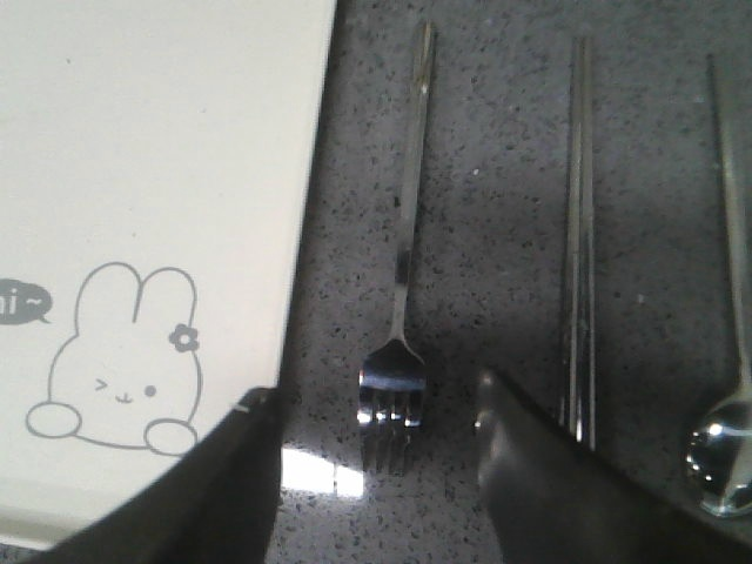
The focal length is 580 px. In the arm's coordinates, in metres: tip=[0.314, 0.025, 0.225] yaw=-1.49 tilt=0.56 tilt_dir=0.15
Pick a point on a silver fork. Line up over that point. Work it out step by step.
Silver fork: pixel (393, 378)
Spot straight below the gripper: (398, 408)
Error right in the image ≈ -0.002 m
Error up in the image ≈ 0.011 m
Image right, in the arm's axes = (cos(yaw), sin(yaw)) = (cos(-1.49), sin(-1.49)) = (0.081, -0.997)
Image up, in the arm's axes = (-sin(yaw), cos(yaw)) = (0.997, 0.081)
Move = error right × image right + error up × image up = -0.002 × (0.081, -0.997) + 0.011 × (0.997, 0.081) = (0.011, 0.003) m
Goal = tip + move = (0.314, 0.025) + (0.011, 0.003) = (0.325, 0.028) m
Distance to move = √(0.011² + 0.003²) = 0.011 m
Lined up before the move (within 0.02 m)? 0.011 < 0.02, so yes
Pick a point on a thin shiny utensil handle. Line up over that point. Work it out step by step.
Thin shiny utensil handle: pixel (424, 34)
Spot straight below the gripper: (398, 408)
Error right in the image ≈ 0.015 m
Error up in the image ≈ 0.155 m
Image right, in the arm's axes = (cos(yaw), sin(yaw)) = (cos(-1.49), sin(-1.49)) = (0.081, -0.997)
Image up, in the arm's axes = (-sin(yaw), cos(yaw)) = (0.997, 0.081)
Move = error right × image right + error up × image up = 0.015 × (0.081, -0.997) + 0.155 × (0.997, 0.081) = (0.156, -0.002) m
Goal = tip + move = (0.314, 0.025) + (0.156, -0.002) = (0.470, 0.023) m
Distance to move = √(0.156² + (-0.002)²) = 0.156 m
Lined up before the move (within 0.02 m)? 0.156 ≥ 0.02, so no
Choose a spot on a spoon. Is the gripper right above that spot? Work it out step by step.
Spoon: pixel (719, 452)
Spot straight below the gripper: (398, 408)
Error right in the image ≈ 0.116 m
Error up in the image ≈ -0.017 m
Image right, in the arm's axes = (cos(yaw), sin(yaw)) = (cos(-1.49), sin(-1.49)) = (0.081, -0.997)
Image up, in the arm's axes = (-sin(yaw), cos(yaw)) = (0.997, 0.081)
Move = error right × image right + error up × image up = 0.116 × (0.081, -0.997) + (-0.017) × (0.997, 0.081) = (-0.008, -0.117) m
Goal = tip + move = (0.314, 0.025) + (-0.008, -0.117) = (0.306, -0.092) m
Distance to move = √((-0.008)² + (-0.117)²) = 0.117 m
Lined up (within 0.02 m)? 0.117 ≥ 0.02, so no
